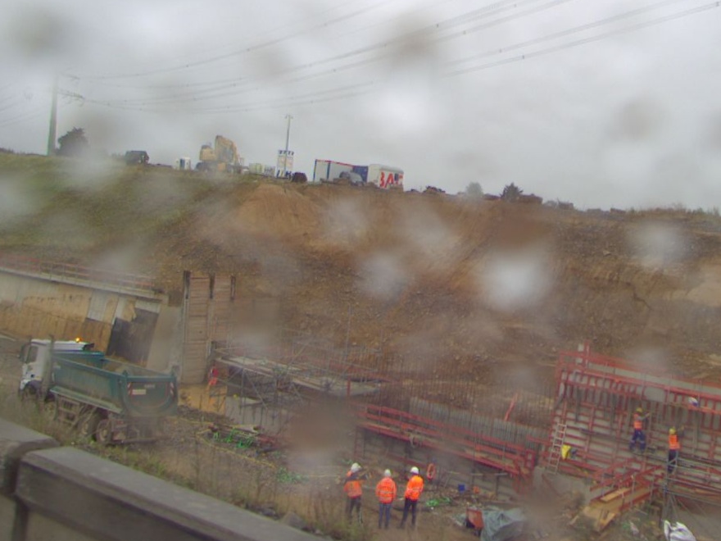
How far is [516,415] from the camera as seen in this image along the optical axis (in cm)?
4336

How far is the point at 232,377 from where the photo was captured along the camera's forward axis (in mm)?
47533

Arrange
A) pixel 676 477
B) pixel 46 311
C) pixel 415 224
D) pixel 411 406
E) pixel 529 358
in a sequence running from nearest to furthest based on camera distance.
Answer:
pixel 676 477, pixel 411 406, pixel 529 358, pixel 46 311, pixel 415 224

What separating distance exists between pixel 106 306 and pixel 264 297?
37.0 ft

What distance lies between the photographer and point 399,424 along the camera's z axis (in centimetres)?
3926

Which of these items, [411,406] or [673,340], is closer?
[411,406]

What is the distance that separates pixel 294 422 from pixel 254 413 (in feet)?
10.7

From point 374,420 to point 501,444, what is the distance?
6449mm

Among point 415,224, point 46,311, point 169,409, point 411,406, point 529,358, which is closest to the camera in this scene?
point 169,409

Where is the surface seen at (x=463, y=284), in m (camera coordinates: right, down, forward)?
(7.80, 1.03, 60.81)

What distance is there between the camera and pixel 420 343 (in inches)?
2245

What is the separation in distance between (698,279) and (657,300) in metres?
3.48

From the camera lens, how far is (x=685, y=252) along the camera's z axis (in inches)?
2325

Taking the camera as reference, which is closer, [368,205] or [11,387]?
[11,387]

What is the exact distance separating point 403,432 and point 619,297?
2641 cm

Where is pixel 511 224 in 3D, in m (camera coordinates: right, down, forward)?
(12.56, -3.71, 66.33)

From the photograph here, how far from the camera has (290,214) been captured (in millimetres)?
69856

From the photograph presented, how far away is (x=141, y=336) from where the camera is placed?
2219 inches

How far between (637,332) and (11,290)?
50.7m

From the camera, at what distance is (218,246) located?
63652 mm

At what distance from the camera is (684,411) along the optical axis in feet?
106

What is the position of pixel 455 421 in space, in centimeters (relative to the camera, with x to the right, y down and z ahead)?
(494, 758, 4174)

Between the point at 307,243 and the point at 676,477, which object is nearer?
the point at 676,477
